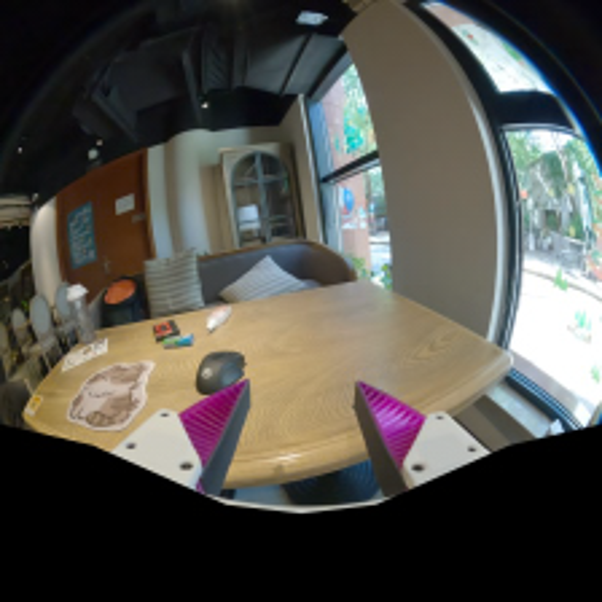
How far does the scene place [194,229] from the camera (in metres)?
2.614

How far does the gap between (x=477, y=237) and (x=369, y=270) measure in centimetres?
131.6

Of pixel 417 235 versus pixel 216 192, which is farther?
pixel 216 192

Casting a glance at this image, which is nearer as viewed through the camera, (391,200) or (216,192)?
(391,200)

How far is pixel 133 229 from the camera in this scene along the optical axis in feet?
8.070

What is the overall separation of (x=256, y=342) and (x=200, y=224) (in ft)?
8.561

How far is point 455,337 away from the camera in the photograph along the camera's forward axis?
16.13 inches

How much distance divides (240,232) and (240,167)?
77.2 cm

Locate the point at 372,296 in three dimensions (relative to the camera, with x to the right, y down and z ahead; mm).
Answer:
(221, -10, 714)

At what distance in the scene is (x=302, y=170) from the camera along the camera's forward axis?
7.709 ft

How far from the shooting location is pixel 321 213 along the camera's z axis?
7.537ft

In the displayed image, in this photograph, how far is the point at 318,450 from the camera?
240mm

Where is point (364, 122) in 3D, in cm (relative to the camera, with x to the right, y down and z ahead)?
(48.5, -137.5, 137.5)

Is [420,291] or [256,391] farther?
[420,291]

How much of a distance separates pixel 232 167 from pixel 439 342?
2639 millimetres

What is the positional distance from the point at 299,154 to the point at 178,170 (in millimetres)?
1487

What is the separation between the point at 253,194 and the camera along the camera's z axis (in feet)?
8.162

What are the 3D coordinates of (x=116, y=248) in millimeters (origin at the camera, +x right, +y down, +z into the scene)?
(-2548, -713, 2426)

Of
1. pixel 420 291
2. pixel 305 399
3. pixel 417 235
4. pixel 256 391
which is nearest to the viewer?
pixel 305 399

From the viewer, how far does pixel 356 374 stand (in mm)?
370

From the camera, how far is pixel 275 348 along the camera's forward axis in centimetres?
49.4

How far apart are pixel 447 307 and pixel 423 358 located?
721mm

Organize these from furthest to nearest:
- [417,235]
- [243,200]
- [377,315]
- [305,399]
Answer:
[243,200]
[417,235]
[377,315]
[305,399]
